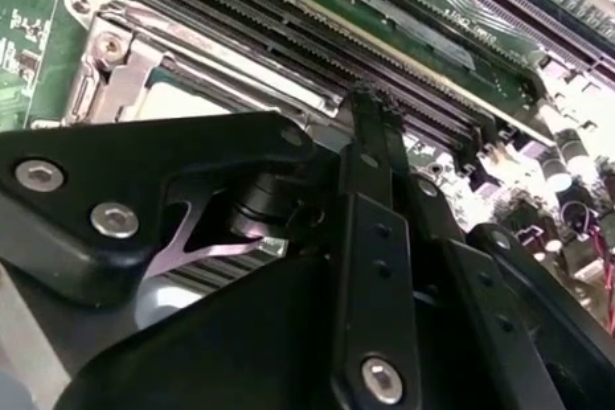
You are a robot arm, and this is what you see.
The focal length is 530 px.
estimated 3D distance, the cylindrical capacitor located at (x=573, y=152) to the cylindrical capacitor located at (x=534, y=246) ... 1.7 inches.
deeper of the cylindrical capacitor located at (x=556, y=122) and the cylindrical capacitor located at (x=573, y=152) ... The cylindrical capacitor located at (x=573, y=152).
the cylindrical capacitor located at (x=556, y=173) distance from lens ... 6.9 inches.
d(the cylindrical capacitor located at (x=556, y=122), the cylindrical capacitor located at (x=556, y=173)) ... 1.3 inches.
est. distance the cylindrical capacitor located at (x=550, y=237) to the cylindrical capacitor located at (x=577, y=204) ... 0.7 inches.
